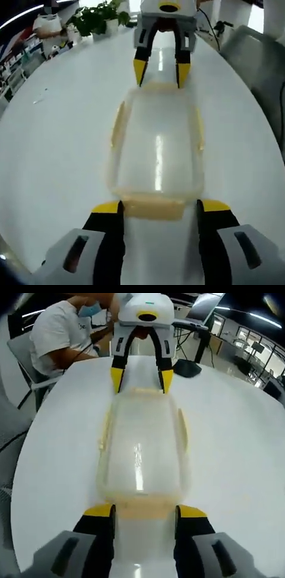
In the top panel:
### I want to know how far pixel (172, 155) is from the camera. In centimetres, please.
~15.0 centimetres.

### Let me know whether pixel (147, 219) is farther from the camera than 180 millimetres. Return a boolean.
False

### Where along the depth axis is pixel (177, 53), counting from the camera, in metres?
~0.161 metres.

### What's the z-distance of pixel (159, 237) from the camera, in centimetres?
~10.6 centimetres.

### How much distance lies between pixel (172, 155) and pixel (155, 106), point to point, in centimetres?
~8.6 centimetres.

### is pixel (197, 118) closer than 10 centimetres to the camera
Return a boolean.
False

